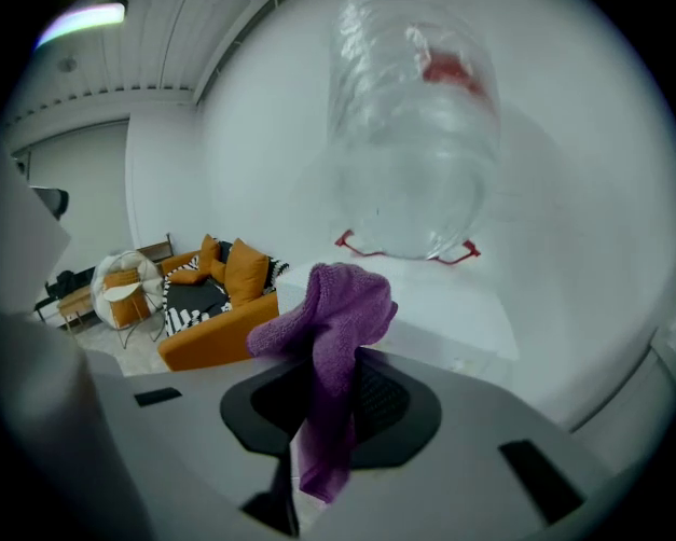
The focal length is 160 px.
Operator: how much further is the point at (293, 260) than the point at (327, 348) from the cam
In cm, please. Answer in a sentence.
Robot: My estimate is 73.6 cm.
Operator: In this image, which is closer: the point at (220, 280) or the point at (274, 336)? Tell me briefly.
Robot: Should be the point at (274, 336).
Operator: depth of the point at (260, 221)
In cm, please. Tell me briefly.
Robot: Around 91.5 cm.
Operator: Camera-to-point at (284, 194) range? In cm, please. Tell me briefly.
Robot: Maybe 73.9 cm.
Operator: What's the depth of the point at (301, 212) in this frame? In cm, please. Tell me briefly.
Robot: 70.2 cm or so.
